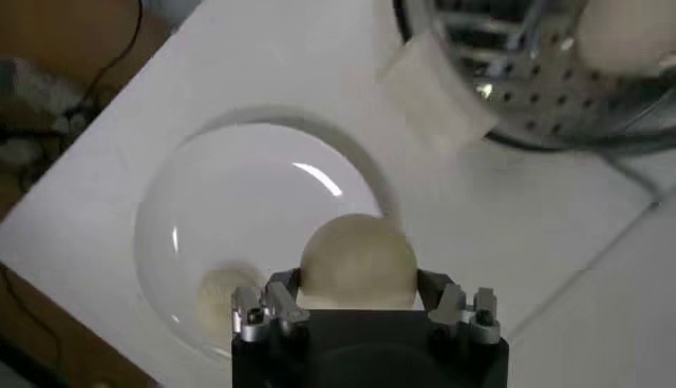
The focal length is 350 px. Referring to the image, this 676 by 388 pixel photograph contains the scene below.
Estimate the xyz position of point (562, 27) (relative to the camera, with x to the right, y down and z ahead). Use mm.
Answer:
(189, -144, 294)

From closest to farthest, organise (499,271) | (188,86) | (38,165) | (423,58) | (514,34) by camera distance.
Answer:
1. (423,58)
2. (514,34)
3. (188,86)
4. (499,271)
5. (38,165)

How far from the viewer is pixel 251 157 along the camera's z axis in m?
0.433

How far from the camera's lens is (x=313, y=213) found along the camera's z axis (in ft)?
1.495

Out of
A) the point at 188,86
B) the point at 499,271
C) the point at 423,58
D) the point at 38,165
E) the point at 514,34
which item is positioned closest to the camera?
the point at 423,58

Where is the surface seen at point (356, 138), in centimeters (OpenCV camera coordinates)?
(1.9, -7.3, 44.6)

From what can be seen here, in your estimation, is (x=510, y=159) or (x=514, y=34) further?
(x=510, y=159)

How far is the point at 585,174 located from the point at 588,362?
27.9cm

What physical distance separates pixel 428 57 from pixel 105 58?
3.998ft

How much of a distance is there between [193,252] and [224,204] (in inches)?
3.11

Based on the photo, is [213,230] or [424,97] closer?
[424,97]

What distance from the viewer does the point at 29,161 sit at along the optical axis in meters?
1.007

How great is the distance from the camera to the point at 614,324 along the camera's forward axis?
0.494 meters

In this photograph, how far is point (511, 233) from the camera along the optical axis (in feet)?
1.562

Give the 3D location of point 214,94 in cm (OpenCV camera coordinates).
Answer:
(-15.8, -12.6, 42.8)

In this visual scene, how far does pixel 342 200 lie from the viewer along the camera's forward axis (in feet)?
1.469

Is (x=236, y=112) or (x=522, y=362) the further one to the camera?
(x=522, y=362)

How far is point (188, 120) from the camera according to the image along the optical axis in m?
0.431

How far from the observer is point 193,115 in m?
0.430

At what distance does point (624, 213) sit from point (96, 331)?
0.752 m

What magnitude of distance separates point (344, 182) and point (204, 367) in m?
0.335

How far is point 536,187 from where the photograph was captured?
1.531 feet

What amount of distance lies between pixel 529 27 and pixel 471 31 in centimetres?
5.1
